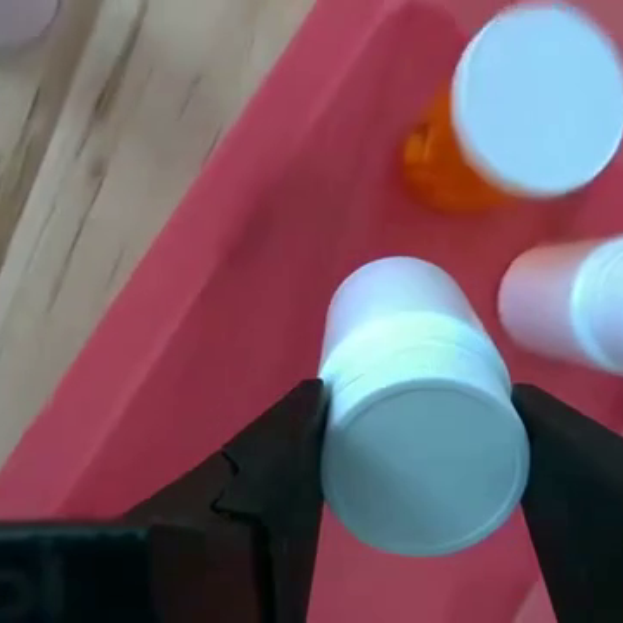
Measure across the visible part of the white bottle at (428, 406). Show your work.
Actual span ≈ 2.9 cm
Edges: (331, 408), (511, 405)
Span in pixels = √((511 − 331)² + (408 − 405)²) = 180 px
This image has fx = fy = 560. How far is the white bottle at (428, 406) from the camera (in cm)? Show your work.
Distance = focal length × actual span / span in pixels = 560 × 2.9 / 180 = 9.0 cm
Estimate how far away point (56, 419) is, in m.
0.18
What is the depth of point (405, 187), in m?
0.20
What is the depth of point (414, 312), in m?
0.11
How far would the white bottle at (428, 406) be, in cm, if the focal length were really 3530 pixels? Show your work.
Distance = focal length × actual span / span in pixels = 3530 × 2.9 / 180 = 56.9 cm
